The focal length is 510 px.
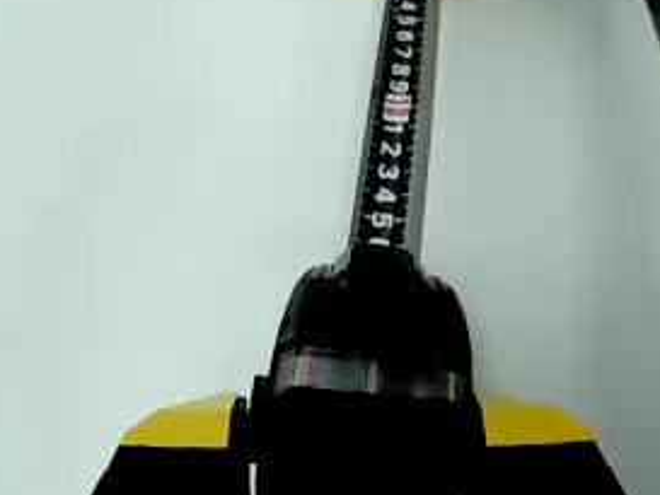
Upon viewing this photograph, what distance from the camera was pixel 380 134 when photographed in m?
0.21

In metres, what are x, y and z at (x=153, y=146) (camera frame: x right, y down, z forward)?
(-0.078, -0.042, 0.214)

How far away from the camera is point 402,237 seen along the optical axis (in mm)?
194

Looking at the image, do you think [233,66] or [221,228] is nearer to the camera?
[221,228]

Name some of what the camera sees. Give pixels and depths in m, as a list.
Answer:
- tape measure case [359,389]: 0.092 m
- blade [397,100]: 0.213 m

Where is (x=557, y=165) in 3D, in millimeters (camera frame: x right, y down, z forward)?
(98, -33, 206)

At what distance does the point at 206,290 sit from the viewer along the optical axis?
0.634 feet

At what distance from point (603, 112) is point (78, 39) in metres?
0.27

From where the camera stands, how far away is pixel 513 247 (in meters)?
0.20

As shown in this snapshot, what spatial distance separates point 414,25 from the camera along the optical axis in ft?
0.74

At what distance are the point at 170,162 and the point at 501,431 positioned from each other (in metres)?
0.17

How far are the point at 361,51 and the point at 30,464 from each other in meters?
0.24

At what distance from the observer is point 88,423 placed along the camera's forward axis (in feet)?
0.58

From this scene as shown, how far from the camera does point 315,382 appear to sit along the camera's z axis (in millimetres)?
93

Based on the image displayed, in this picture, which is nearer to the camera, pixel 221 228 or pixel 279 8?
pixel 221 228

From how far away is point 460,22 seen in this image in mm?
234

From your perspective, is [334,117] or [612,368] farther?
[334,117]

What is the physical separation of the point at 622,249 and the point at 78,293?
225 millimetres
